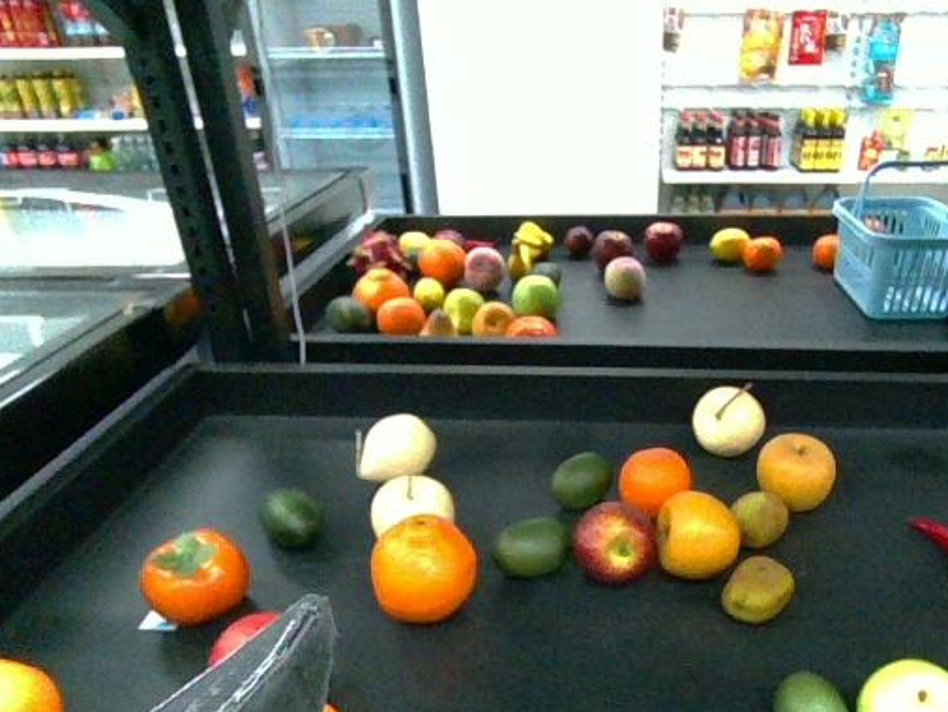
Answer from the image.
- how far away is the orange at <21, 694> from the turquoise basket at <905, 252>
(in meters) Tell me briefly.
- Somewhere around 1.392 m.
- need width of the small dull green fruit at <759, 589>
(in meters) Tell me briefly.
- Around 0.058 m across.
- Which object has the greater depth, the turquoise basket at <905, 252> or the small dull green fruit at <759, 589>? Answer in a sentence.
- The turquoise basket is deeper.
